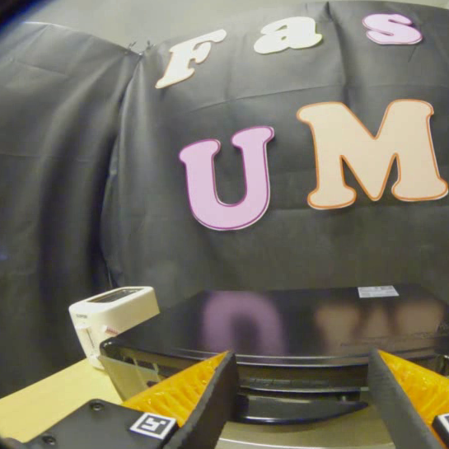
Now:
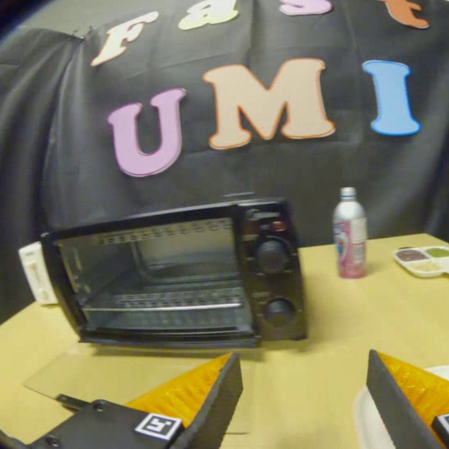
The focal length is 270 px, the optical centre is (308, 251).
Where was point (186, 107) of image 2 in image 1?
[275, 151]
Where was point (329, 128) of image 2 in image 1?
[443, 190]
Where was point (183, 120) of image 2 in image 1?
[271, 167]
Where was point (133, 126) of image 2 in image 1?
[211, 168]
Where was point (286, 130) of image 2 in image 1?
[396, 190]
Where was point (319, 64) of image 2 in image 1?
[427, 108]
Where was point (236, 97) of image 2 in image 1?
[338, 144]
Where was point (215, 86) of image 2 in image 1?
[312, 129]
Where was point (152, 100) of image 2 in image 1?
[234, 139]
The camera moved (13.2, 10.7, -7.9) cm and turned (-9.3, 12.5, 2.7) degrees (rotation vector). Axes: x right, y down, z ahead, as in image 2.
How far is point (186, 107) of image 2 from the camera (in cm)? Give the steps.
In image 1: (275, 151)
Lens distortion: too large to triangulate
Depth by eye ≈ 62.0 cm
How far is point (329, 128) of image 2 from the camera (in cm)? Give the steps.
In image 1: (443, 190)
Lens distortion: too large to triangulate
Depth by eye ≈ 68.3 cm
